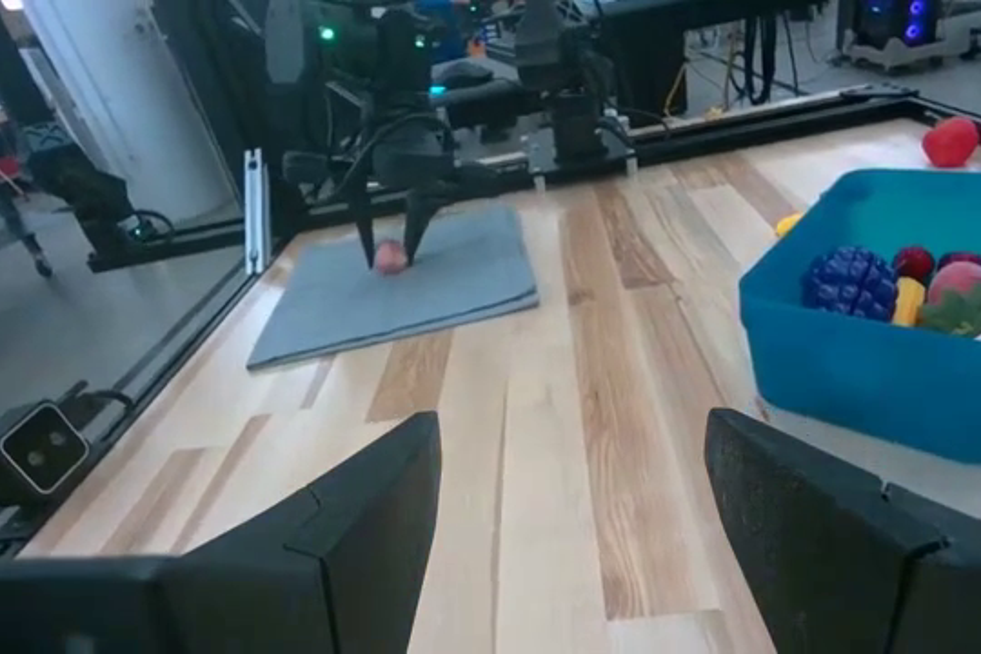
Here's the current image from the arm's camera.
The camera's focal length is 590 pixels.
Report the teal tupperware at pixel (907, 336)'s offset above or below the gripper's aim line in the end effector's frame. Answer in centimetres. 3.0 down
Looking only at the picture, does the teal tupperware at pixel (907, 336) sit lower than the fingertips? no
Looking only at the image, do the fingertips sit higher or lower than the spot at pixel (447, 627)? higher
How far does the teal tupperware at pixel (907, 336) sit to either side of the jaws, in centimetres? 14.7 to the right
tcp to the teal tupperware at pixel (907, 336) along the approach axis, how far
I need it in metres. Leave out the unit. 0.124
